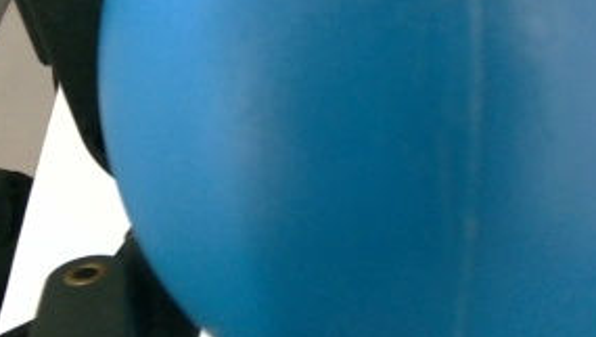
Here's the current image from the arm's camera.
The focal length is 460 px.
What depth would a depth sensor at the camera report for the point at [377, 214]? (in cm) around 5.2 cm
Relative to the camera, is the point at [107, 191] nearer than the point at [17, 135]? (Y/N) Y
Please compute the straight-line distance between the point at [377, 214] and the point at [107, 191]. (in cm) around 25.0 cm
